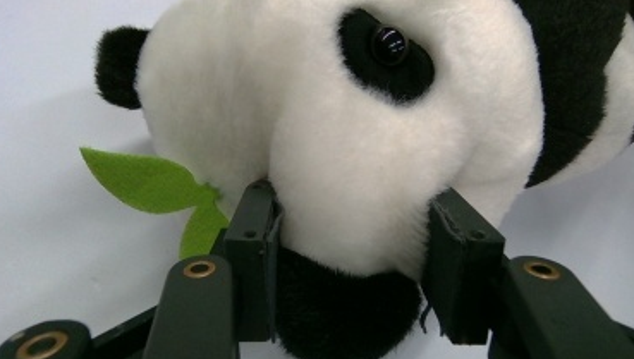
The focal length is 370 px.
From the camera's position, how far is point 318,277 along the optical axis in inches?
3.31

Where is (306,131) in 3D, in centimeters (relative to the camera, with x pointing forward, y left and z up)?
(7.9, 0.2, 1.0)

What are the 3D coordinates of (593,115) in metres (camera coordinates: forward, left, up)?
(0.128, -0.095, 0.022)

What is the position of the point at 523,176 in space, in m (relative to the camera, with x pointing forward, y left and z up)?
(0.094, -0.052, 0.001)

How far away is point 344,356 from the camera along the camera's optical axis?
0.268 feet

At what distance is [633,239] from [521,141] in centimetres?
20.6

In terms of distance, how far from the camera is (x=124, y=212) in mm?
145

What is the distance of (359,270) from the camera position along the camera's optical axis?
0.085 meters

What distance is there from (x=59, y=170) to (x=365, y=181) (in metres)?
0.132

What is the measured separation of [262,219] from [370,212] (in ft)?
0.076

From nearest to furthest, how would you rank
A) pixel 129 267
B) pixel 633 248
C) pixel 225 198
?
1. pixel 225 198
2. pixel 129 267
3. pixel 633 248

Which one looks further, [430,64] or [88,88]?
[88,88]

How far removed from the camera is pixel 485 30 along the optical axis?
8.1 centimetres

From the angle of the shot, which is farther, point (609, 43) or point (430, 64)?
point (609, 43)

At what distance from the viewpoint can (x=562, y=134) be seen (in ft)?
0.425

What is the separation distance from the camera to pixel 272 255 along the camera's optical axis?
75 mm

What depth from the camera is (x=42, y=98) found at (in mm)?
165

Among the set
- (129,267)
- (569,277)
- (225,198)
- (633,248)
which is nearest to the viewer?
(569,277)

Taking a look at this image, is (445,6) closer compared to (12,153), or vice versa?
(445,6)

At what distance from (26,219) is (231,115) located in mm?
97

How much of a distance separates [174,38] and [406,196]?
71mm

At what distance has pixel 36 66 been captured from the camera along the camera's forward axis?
175 mm

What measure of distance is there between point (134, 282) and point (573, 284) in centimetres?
12.9
